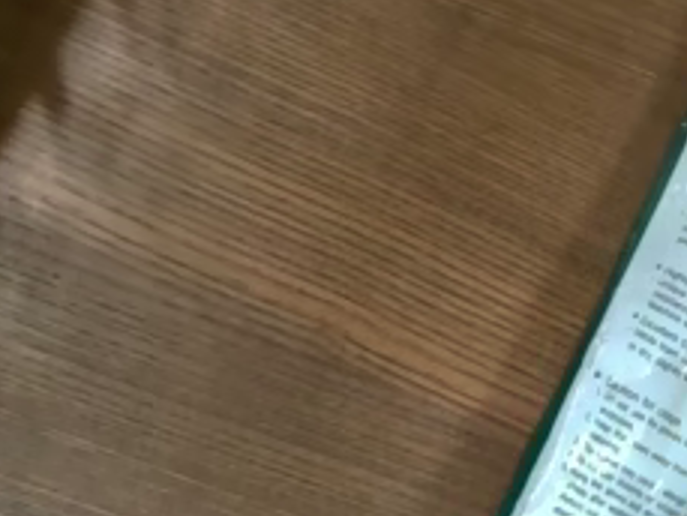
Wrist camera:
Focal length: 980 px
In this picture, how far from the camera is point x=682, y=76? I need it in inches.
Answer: About 10.8 in
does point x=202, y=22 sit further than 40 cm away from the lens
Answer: No
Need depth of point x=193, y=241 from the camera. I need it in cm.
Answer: About 26.2 cm
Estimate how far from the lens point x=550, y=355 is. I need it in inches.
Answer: About 10.3 in
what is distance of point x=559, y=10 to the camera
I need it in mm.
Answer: About 274 mm
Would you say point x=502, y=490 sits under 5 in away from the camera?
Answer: No
